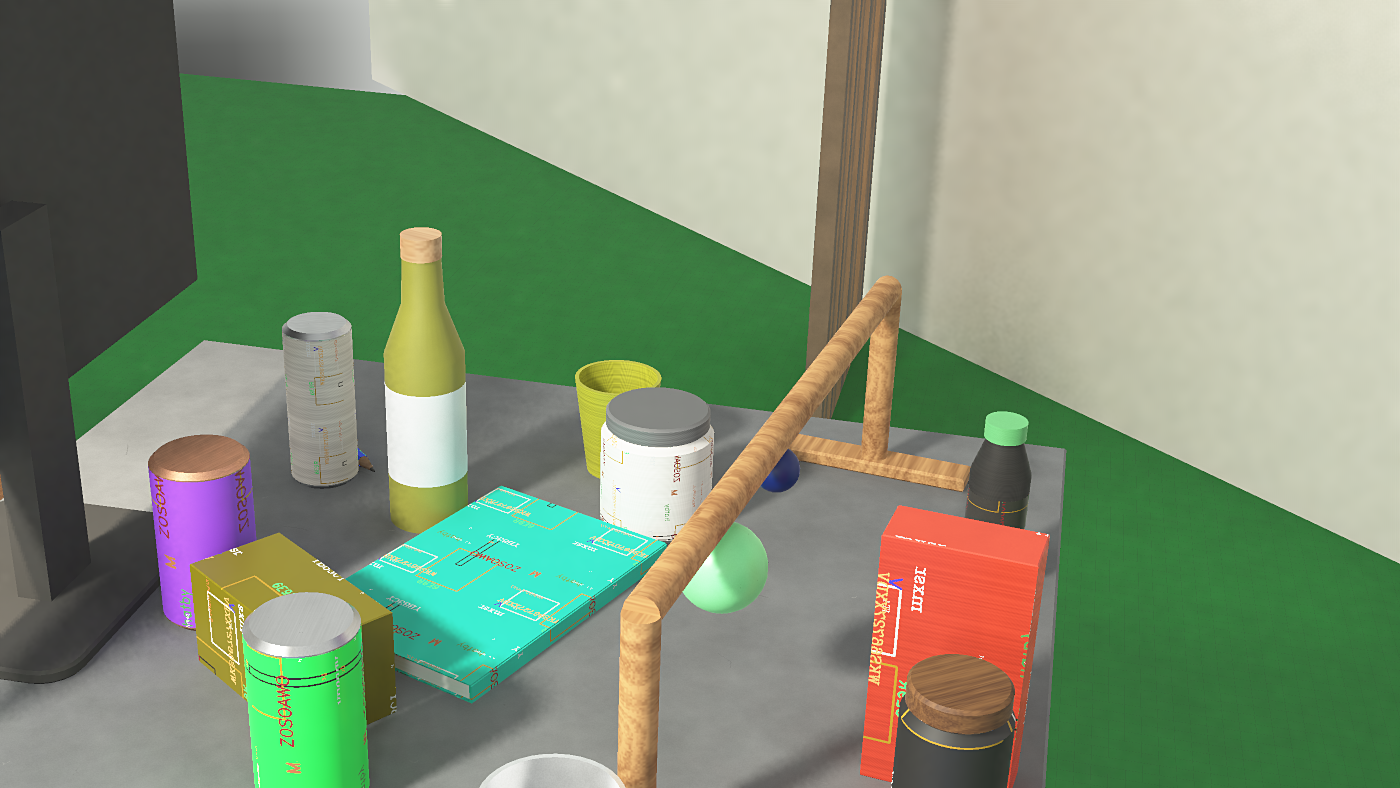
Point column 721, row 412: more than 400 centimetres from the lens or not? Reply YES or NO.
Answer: NO
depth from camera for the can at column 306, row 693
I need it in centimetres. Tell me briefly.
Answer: I'd say 97 centimetres.
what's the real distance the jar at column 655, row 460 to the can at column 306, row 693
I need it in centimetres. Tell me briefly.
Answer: roughly 39 centimetres
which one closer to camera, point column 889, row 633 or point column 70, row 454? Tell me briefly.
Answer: Point column 889, row 633, I think.
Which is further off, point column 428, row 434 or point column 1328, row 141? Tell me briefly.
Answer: I think point column 1328, row 141.
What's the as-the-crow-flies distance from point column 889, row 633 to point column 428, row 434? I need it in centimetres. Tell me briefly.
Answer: ~43 centimetres
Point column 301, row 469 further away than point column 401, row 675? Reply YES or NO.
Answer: YES
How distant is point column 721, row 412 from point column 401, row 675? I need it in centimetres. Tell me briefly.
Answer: Around 48 centimetres, point to point.
